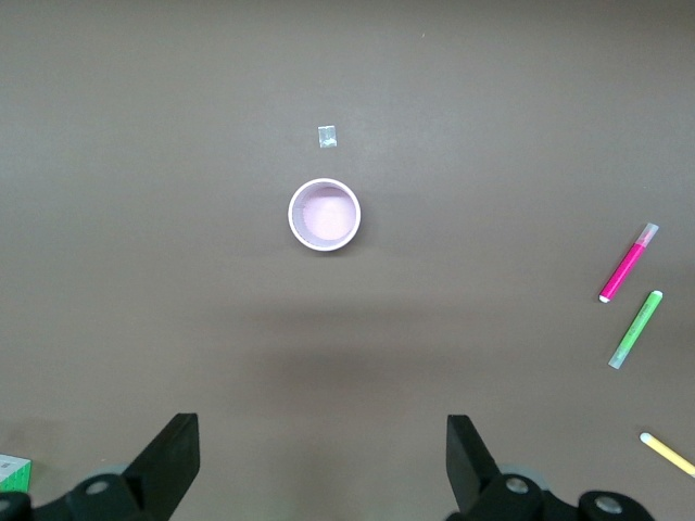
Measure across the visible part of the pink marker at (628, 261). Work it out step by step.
True size ≈ 13.3 cm
Opposite edges: (602, 301), (654, 224)
Size in the image = √((654 - 602)² + (301 - 224)²) = 93 px
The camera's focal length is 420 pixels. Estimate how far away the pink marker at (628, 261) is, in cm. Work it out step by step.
Depth = focal length · true size / size in the image = 420 · 13.3 / 93 = 60.1 cm
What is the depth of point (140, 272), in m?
0.65
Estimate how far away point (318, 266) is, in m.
0.64
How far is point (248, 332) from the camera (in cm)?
65.4
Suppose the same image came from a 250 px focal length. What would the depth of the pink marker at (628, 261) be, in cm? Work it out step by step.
Depth = focal length · true size / size in the image = 250 · 13.3 / 93 = 35.8 cm
